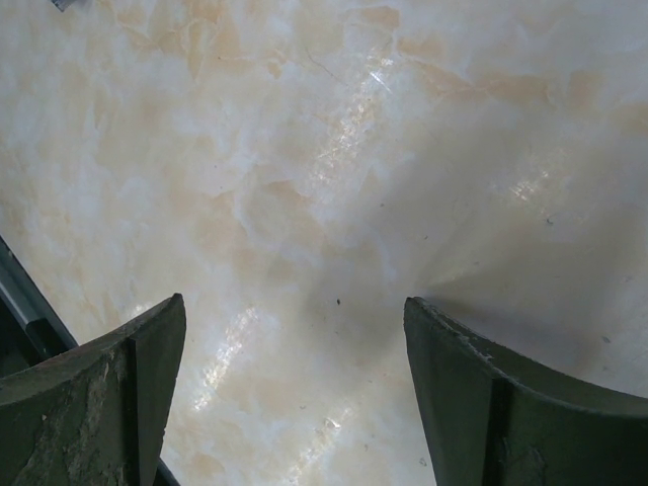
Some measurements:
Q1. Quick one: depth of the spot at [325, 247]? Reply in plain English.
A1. Measured from the camera, the spot at [325, 247] is 6.6 inches away.

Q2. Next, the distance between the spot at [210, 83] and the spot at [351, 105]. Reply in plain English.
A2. Going straight from the spot at [210, 83] to the spot at [351, 105] covers 2.7 inches.

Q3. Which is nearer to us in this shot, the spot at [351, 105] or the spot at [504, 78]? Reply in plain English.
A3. Weighing the spot at [351, 105] against the spot at [504, 78] for camera distance, the nearer is the spot at [504, 78].

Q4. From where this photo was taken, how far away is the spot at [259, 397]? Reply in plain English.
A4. The picture puts the spot at [259, 397] at a depth of 7.8 inches.

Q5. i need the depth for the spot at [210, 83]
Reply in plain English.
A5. The spot at [210, 83] sits 7.3 inches from the camera.

